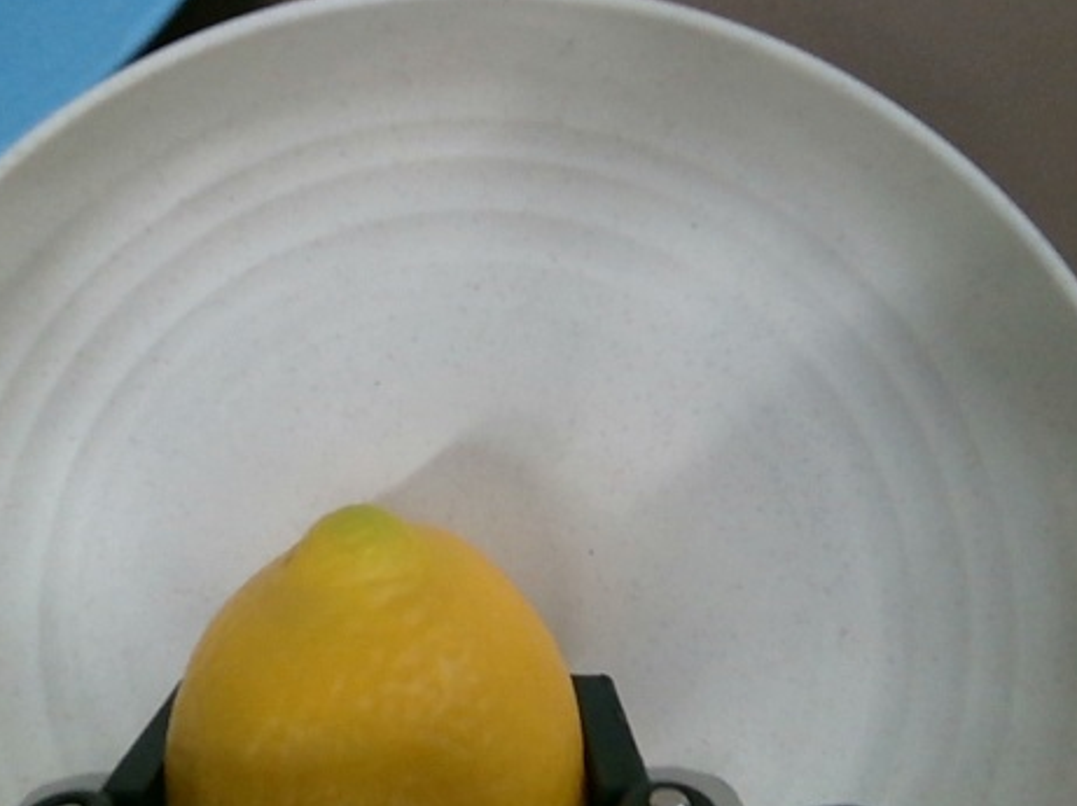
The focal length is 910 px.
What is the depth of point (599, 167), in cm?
14.7
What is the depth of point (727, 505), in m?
0.160
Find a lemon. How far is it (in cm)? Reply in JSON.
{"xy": [372, 767], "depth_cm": 10.8}
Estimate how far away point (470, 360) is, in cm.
15.8
